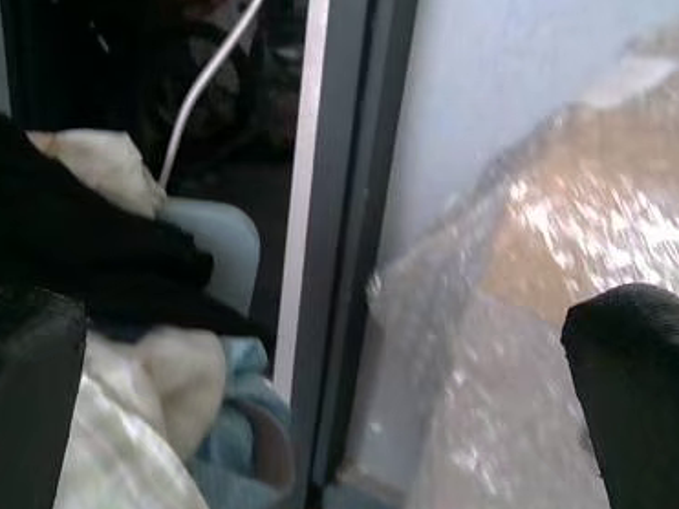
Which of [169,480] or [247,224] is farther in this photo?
[247,224]

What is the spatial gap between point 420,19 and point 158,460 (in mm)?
625

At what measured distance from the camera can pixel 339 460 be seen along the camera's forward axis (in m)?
1.08

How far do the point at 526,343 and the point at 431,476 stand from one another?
72 millimetres

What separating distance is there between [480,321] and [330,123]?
63.1cm

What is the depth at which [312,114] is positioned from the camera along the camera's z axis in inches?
41.23

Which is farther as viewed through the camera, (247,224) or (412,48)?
(412,48)

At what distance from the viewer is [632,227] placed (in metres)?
0.24

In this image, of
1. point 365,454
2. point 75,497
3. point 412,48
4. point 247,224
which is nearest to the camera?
point 75,497

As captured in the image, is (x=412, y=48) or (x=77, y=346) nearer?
(x=77, y=346)

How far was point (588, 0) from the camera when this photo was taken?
73.4 centimetres

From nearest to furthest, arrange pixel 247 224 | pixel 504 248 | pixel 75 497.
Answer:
1. pixel 504 248
2. pixel 75 497
3. pixel 247 224

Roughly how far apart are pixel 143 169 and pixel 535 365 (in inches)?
16.34

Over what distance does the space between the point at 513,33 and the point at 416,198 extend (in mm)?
216

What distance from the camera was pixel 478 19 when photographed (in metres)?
0.80

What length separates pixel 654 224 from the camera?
0.769ft

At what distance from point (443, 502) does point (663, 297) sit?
20.9 cm

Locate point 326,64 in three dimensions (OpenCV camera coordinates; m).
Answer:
(-0.016, -0.215, 0.851)

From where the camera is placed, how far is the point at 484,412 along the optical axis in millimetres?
271

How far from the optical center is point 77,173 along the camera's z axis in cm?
55.4

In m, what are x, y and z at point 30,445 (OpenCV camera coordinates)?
(-0.034, 0.021, 0.079)

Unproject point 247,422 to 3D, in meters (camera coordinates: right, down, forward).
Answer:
(-0.056, 0.101, 0.448)

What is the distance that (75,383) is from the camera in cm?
10.0
